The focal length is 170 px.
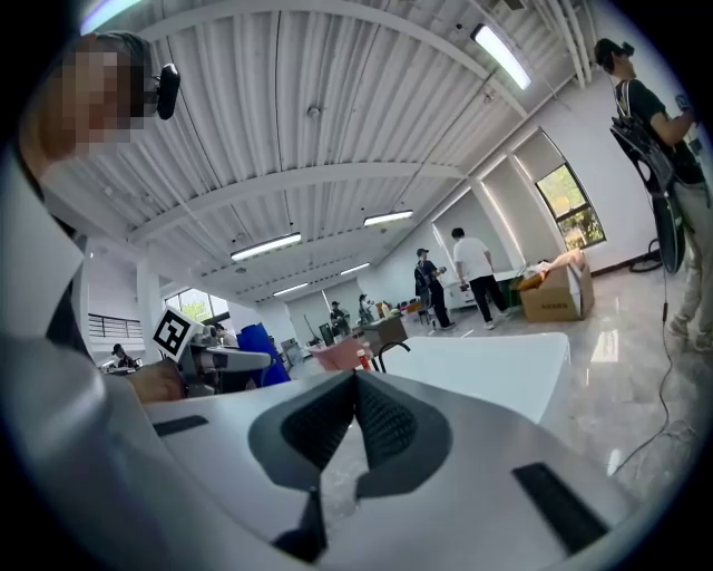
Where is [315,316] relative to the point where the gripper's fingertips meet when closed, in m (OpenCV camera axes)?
(-1.443, 0.976, 5.320)

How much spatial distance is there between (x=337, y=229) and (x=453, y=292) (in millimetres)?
3206

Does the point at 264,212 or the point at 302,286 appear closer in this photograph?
the point at 264,212

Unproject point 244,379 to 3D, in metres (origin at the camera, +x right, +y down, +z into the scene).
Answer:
(-0.196, 0.161, 0.231)

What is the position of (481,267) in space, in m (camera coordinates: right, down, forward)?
(1.933, -0.288, 2.298)

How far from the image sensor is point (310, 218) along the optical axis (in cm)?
288.5

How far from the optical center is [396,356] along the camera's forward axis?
155.9 cm

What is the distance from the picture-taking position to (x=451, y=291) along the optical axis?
12.793 feet

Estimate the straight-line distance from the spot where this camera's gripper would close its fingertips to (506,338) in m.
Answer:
1.270

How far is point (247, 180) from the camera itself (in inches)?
61.87

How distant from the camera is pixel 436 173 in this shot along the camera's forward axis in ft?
8.532

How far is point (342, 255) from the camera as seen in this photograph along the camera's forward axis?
522.7 centimetres

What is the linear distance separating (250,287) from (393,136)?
499.1 cm

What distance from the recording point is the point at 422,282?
10.914 ft

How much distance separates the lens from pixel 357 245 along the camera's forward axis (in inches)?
192.94

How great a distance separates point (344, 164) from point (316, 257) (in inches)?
112.73

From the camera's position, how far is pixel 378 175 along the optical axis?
2.170 meters

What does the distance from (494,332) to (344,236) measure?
3.568m

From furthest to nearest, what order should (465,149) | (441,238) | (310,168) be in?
(441,238) > (465,149) > (310,168)

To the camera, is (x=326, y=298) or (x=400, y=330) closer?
(x=400, y=330)

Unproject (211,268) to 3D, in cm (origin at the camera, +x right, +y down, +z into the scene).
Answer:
(-308.0, -35.5, 280.7)

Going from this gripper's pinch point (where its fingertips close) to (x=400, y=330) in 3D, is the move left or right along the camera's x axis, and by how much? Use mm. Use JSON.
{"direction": "right", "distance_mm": 713}

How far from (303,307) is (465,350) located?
16.615 ft

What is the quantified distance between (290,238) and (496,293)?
353.2 centimetres

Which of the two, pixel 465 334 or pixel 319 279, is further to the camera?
pixel 319 279

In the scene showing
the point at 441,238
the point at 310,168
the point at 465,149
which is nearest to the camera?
the point at 310,168

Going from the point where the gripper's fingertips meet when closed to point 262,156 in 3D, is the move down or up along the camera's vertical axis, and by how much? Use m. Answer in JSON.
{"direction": "up", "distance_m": 1.454}
